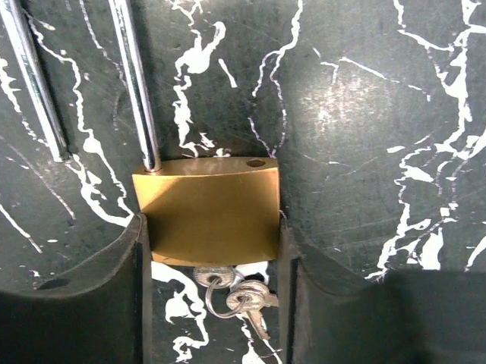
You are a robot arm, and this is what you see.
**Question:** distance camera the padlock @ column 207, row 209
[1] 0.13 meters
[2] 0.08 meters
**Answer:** 1

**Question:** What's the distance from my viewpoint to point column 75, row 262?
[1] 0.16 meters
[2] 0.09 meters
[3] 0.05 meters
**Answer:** 1

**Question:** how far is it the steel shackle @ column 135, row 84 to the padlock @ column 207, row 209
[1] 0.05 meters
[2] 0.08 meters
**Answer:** 1

